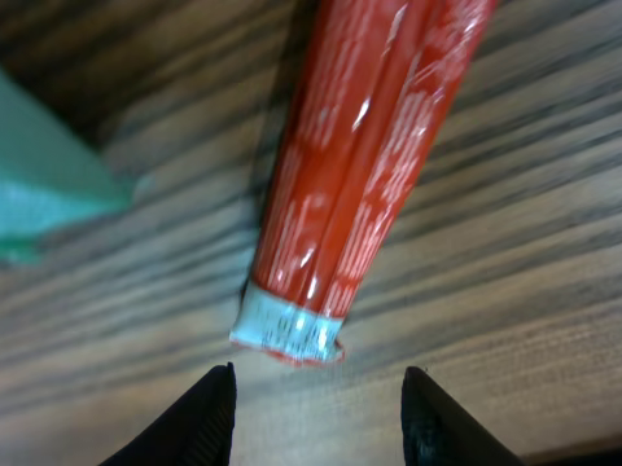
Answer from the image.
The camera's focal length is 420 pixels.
Work out how far the point at [389, 106] is from the camera's viewpoint. In centimetres, please. -> 8.6 centimeters
what is distance between the point at [204, 344] and the point at [389, 106]
In centimetres, please. -> 10.1 centimeters
nearer the camera? the point at [299, 311] or the point at [204, 344] -> the point at [299, 311]
How much distance separates the camera from the point at [477, 370] (centimetres)? -> 14.4 centimeters
How far into the scene is the point at [315, 33], counting from the camera (centimetres)? -> 8.5 centimeters
How far is it from the point at [566, 339] over to the point at [315, 33] (centimetres)? -> 12.2 centimeters
At what distance from the camera does the point at [362, 97] appear (centimetres)? -> 8.4 centimeters
